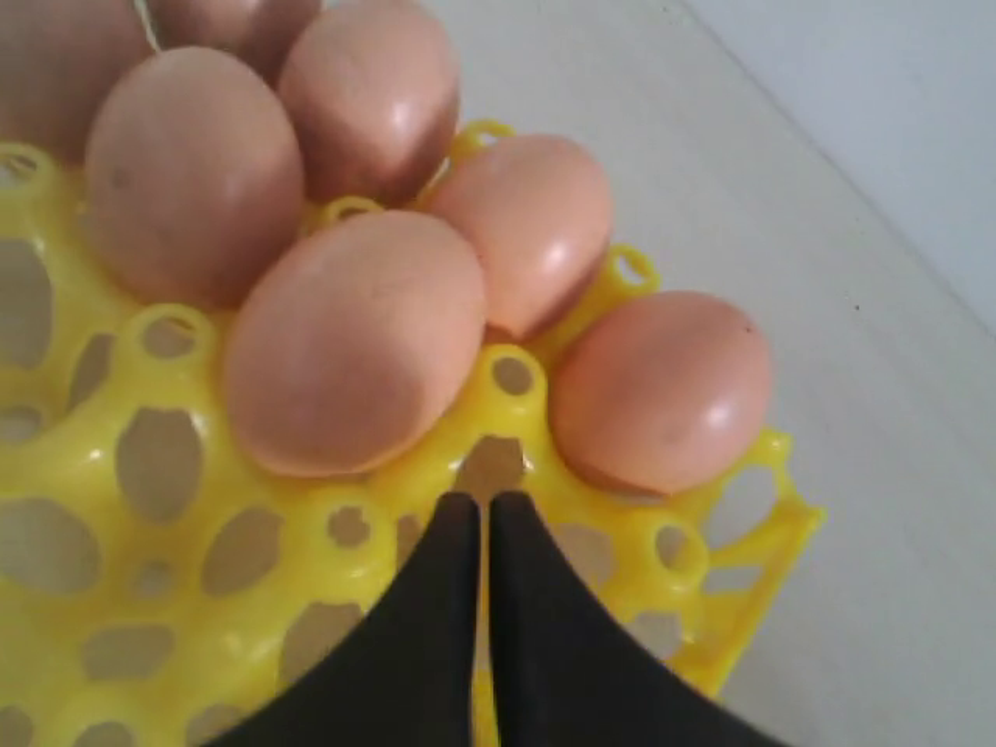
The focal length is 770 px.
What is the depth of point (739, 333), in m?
0.154
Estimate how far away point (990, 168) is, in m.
0.283
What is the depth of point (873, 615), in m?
0.217
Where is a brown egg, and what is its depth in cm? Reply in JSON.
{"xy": [662, 389], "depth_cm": 15.0}
